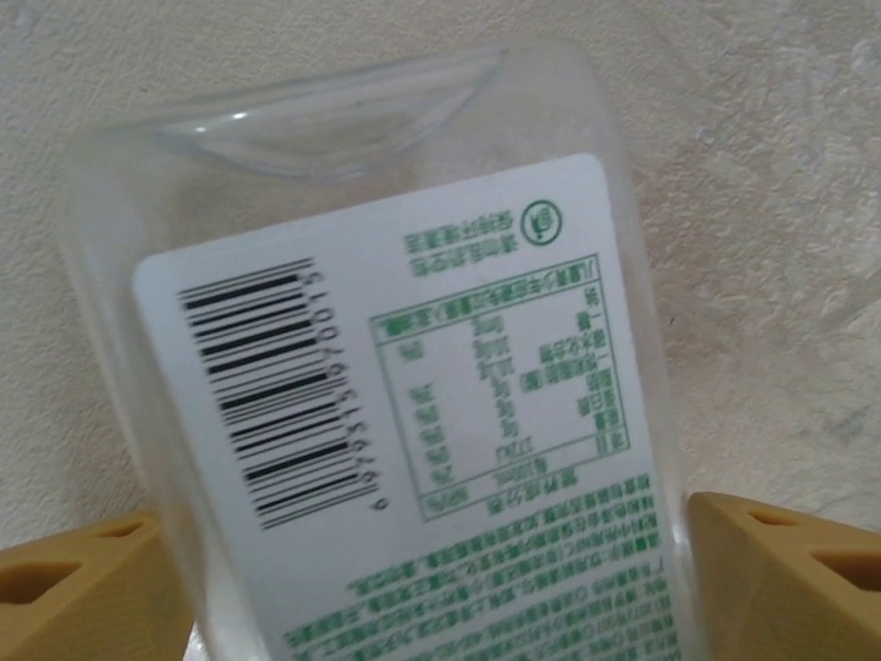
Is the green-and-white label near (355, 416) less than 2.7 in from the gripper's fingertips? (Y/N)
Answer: Y.
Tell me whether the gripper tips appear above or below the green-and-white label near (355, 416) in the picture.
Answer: Below.
